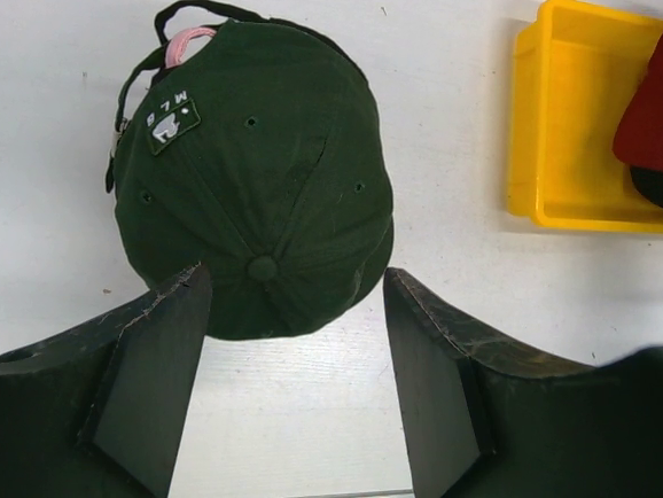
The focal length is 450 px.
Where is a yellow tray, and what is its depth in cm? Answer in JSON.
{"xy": [580, 59], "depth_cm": 55.8}
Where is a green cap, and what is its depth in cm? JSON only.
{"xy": [247, 170], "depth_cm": 21.6}
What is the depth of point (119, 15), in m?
0.427
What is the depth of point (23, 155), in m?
0.407
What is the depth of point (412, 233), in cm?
50.3
